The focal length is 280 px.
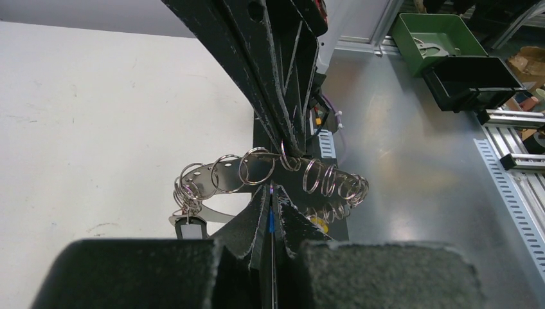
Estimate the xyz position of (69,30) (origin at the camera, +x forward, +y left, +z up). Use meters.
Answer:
(0.660, 0.495, 0.303)

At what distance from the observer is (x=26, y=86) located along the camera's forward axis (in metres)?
0.559

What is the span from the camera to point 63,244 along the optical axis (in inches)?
16.26

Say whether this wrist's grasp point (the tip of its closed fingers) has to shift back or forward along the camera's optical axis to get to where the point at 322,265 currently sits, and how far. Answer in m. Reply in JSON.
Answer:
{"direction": "back", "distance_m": 0.118}

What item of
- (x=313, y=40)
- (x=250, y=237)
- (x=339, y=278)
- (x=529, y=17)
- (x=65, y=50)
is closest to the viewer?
(x=339, y=278)

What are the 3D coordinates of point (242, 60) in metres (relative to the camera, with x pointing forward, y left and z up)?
(0.148, 0.018, 0.051)

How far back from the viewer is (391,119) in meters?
0.635

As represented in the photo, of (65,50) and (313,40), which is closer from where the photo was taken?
(313,40)

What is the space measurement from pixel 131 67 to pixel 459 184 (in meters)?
0.745

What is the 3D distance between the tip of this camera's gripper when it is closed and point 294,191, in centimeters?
3.1

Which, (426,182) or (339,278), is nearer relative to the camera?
(339,278)

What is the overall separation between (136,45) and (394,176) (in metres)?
0.652

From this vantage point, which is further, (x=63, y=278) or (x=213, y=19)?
(x=213, y=19)

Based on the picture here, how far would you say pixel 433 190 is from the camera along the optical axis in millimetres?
548

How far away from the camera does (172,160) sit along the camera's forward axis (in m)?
0.509

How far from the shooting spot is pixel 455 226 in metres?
0.511

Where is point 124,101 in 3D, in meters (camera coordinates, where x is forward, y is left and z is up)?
(0.568, 0.311, 0.114)

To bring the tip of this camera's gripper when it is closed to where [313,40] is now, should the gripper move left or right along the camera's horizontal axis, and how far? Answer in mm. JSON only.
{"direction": "right", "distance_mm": 27}

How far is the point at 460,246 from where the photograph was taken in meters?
0.491

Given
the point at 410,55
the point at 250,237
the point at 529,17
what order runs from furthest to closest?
1. the point at 529,17
2. the point at 410,55
3. the point at 250,237

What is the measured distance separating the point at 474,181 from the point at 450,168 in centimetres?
5.3

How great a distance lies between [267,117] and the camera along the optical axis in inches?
6.28

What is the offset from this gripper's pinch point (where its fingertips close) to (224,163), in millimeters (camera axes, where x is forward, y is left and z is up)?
(16, 29, 14)

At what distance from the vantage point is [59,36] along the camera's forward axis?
64.5 cm

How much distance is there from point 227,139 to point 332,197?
0.388 meters

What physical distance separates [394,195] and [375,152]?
0.323 ft

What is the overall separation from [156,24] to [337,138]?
0.540 metres
